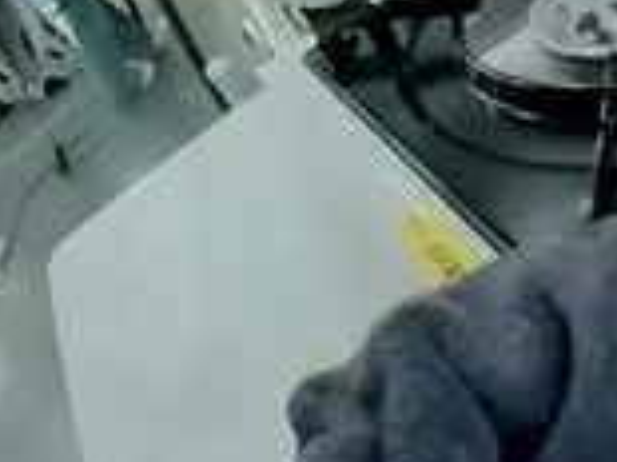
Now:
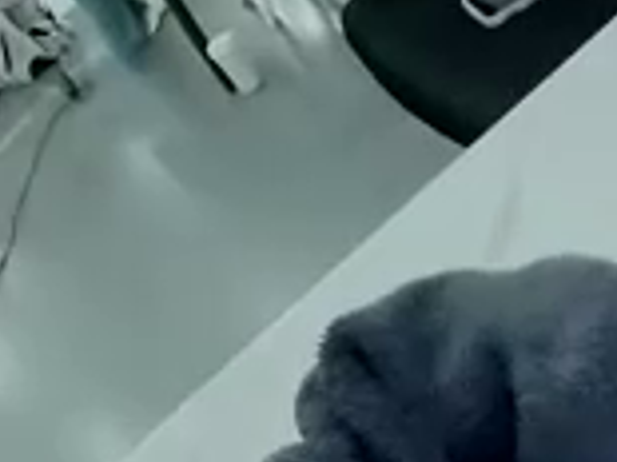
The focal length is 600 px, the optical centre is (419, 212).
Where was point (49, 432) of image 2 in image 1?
[32, 395]
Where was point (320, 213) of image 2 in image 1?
hidden
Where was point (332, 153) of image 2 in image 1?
hidden
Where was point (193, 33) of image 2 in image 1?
[193, 56]
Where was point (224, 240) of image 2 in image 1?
hidden
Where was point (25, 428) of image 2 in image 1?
[11, 392]
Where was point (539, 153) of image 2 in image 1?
hidden
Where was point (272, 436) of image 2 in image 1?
[182, 181]
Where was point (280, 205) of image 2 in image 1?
hidden
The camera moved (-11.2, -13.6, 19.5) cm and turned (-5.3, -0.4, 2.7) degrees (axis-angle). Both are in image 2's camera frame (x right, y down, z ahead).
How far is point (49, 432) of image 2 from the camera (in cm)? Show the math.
In image 1: (32, 395)
Lens distortion: too large to triangulate
Estimated depth ≈ 136.1 cm
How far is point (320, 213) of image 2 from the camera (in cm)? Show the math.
In image 1: hidden, so can't triangulate
Estimated depth ≈ 142.9 cm
